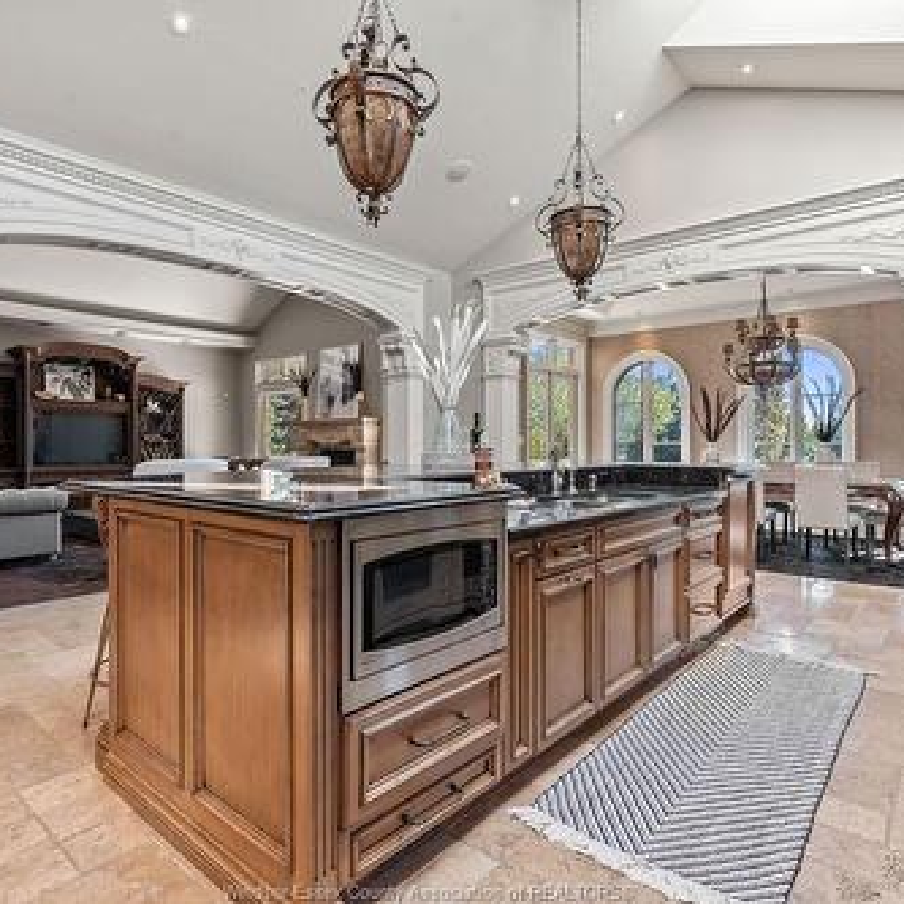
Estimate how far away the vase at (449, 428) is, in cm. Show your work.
Opposite edges: (450, 407), (450, 454)
Actual size ~ 20.5 cm
Apparent size = 454 - 407 = 47 px
Focal length ~ 630 px
Depth = focal length * actual size / apparent size = 630 * 20.5 / 47 = 274.8 cm
